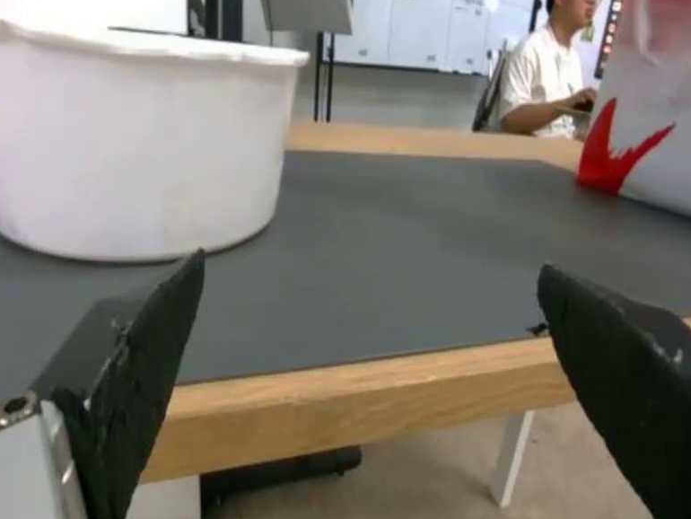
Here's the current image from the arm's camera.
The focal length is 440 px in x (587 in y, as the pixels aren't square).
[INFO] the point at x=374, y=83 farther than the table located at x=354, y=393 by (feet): 9.7
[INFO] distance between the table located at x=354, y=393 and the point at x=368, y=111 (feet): 10.2
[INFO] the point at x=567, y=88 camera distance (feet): 7.2
